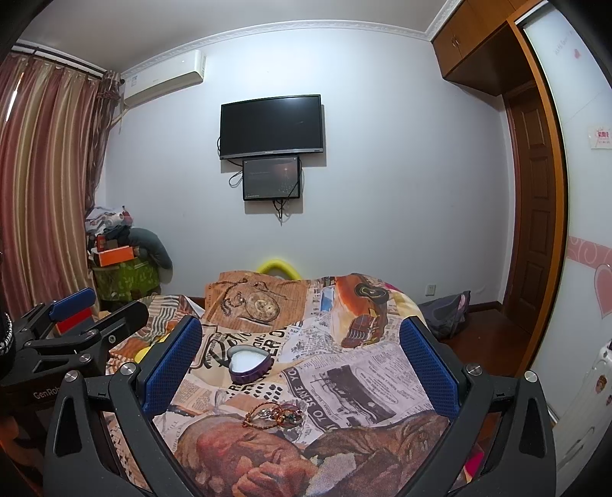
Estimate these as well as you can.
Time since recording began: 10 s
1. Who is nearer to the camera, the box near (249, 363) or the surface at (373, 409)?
The surface at (373, 409), I think.
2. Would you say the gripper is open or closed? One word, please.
Open
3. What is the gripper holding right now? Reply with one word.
Nothing
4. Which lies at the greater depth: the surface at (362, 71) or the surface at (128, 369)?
The surface at (362, 71).
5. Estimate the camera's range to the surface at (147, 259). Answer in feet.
Close to 5.3 feet.
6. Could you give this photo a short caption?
An open gripper with blue pads reaches over a bed with a newspaper-print cover in a bedroom.
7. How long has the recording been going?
10 seconds
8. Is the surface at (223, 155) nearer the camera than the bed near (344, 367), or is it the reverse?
That would be the bed near (344, 367).
